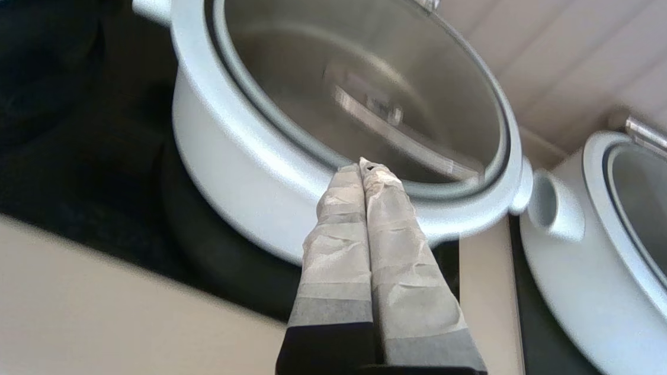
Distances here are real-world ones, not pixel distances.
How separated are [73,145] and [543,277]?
0.47 m

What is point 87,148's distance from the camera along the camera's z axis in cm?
29.6

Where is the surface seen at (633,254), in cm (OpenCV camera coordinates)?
(27.6, 6.2, 34.8)

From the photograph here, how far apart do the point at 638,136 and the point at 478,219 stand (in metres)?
0.40

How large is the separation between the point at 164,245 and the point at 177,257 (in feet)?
0.04

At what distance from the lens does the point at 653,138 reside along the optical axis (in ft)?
1.73

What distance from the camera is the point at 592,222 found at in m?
0.38

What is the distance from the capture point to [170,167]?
0.31 metres

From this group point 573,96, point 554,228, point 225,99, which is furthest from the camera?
point 573,96

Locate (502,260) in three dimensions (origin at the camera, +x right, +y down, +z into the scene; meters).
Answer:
(0.195, 0.084, 0.439)

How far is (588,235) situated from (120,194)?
43.0 centimetres

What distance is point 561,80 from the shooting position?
1.732 feet

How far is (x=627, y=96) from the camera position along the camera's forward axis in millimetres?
523

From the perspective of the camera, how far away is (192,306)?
0.27m

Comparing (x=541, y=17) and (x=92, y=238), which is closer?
(x=92, y=238)

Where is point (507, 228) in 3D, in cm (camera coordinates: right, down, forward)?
(21.7, 5.1, 47.5)

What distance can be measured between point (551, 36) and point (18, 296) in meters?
0.60

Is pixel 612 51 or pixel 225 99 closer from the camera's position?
pixel 225 99

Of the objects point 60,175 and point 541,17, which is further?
point 541,17

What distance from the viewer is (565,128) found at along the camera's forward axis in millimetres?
580

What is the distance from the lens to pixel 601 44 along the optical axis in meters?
0.48

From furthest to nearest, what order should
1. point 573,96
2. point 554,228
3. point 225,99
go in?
point 573,96
point 554,228
point 225,99

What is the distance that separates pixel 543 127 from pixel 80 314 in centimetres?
62.1
